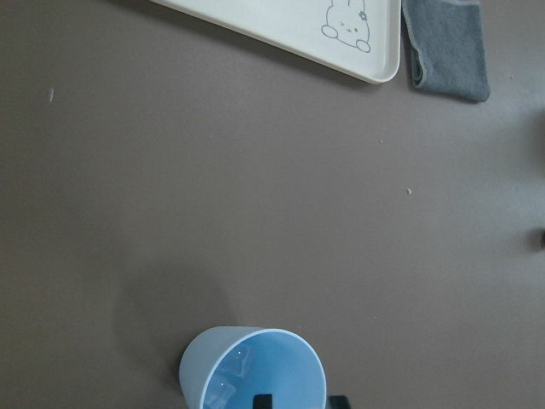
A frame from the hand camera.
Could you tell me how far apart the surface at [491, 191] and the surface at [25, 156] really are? 46.8 centimetres
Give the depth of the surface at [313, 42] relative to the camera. 36.5 centimetres
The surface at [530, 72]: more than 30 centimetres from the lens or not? yes
